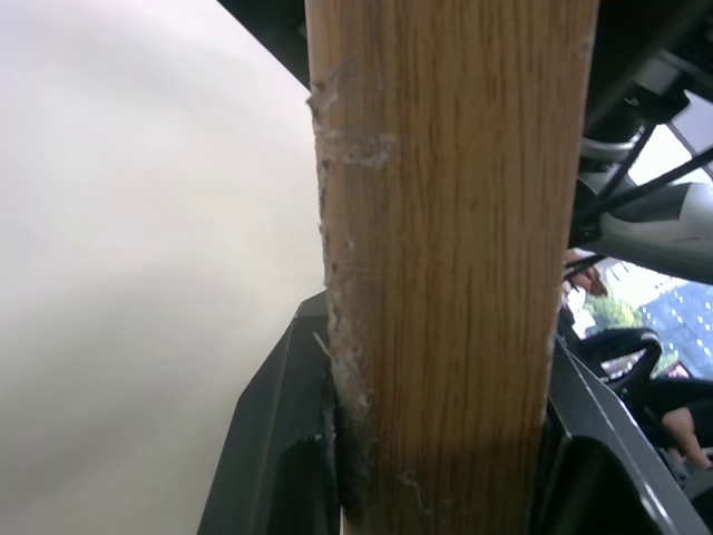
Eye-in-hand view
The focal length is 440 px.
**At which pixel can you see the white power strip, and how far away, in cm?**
can't see any white power strip

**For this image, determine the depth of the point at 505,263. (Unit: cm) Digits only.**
6.0

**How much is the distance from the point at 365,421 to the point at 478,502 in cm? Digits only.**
2.0

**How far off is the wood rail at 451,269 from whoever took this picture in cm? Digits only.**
5.9

